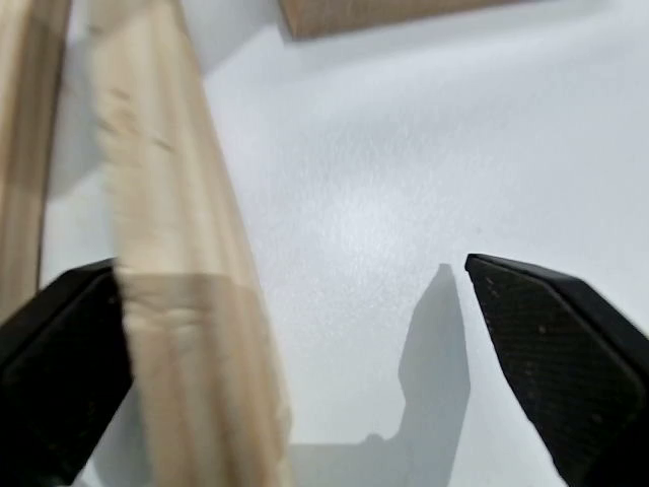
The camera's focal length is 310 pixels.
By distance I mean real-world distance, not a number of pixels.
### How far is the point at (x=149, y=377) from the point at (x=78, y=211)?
Roughly 72mm.

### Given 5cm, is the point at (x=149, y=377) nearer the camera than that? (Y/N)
N

